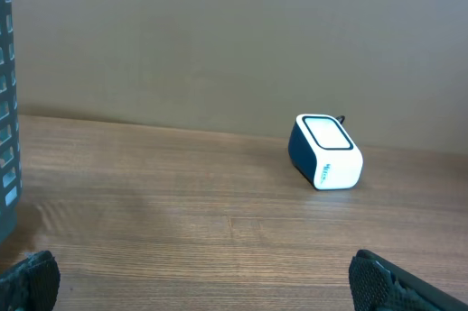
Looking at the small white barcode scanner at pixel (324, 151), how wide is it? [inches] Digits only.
3.8
